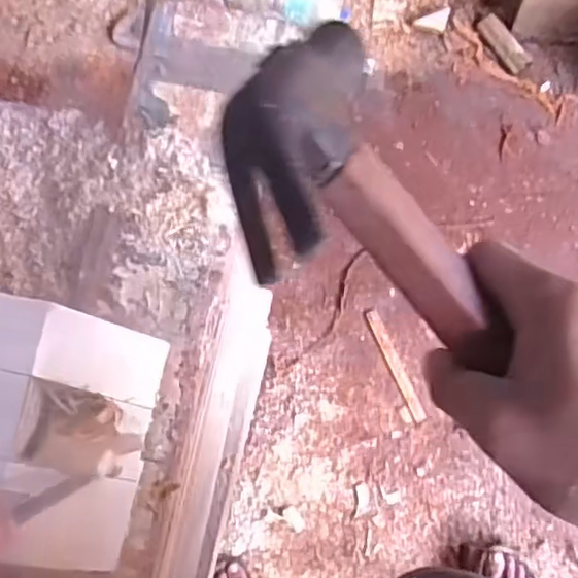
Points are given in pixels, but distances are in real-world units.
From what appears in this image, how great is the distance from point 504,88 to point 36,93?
41.67 inches

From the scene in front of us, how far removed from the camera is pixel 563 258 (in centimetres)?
145.0

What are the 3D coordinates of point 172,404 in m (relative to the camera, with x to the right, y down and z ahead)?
(-0.091, 0.091, 0.509)

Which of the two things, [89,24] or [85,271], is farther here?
[89,24]

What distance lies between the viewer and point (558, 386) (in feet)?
0.76

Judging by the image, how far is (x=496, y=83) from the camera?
1570mm

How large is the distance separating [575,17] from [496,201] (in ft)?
1.48

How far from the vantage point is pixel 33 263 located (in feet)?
1.84

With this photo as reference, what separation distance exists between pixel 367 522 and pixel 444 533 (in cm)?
15.3

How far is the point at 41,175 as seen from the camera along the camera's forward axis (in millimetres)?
584

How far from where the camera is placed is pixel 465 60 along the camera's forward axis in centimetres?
158.9

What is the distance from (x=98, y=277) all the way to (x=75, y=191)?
81mm

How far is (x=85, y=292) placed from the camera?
532 millimetres

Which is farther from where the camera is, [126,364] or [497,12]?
[497,12]

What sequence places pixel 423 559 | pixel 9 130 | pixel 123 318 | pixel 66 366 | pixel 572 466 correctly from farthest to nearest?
pixel 423 559 > pixel 9 130 > pixel 123 318 > pixel 66 366 > pixel 572 466

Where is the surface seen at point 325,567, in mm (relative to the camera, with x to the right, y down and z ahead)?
(69, 542, 1238)

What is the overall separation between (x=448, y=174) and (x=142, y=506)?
3.890ft

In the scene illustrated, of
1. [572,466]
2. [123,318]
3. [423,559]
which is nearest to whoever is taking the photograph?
[572,466]

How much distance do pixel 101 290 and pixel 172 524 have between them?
19.5cm

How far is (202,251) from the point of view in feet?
1.78

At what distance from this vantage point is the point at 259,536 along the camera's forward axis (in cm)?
124.8

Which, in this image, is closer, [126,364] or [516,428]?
[516,428]

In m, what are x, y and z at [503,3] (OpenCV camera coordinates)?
(0.489, -0.642, 1.611)
